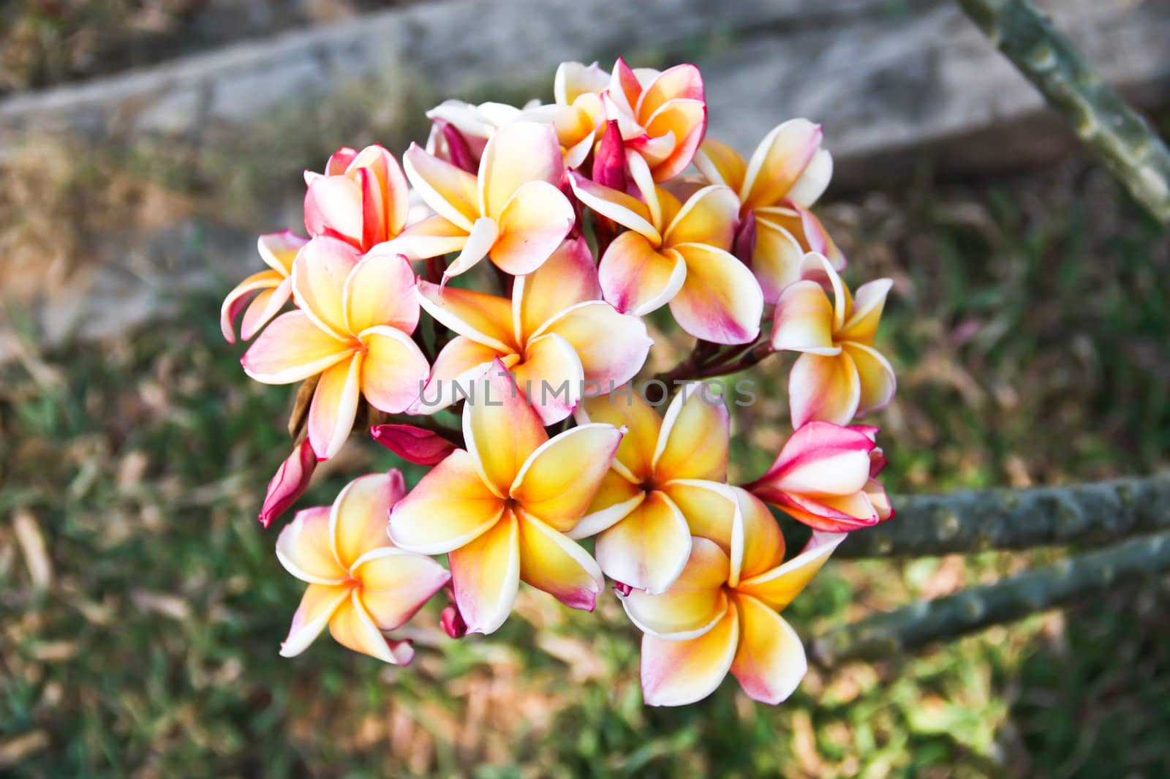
How far does the pink flower bud at pixel 413,443 lie from the point of view of this shot? Report lengths in cm. Format: JSON Answer: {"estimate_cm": 45.8}
What's the z-distance of the pink flower petal at pixel 488,576 from the camera? Report lengths in cm. Format: JSON Answer: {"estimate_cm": 44.6}
Which one is more in the foreground, the yellow petal at pixel 500,428 or pixel 775,160? Format: JSON Answer: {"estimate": "yellow petal at pixel 500,428"}
Quick one: depth of pixel 409,574? Report lengths in cm. Format: JSON Answer: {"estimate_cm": 47.6}
the depth at the flower bouquet at pixel 559,378? Report lengths in cm. Format: JSON Answer: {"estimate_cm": 43.9}
Where along the depth axis is pixel 337,409, counting from the camera? Report lengths in cm. Format: JSON Answer: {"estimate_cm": 46.6}
camera to pixel 746,652 distance pls
Report lengths in cm. Format: JSON Answer: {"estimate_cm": 47.3}
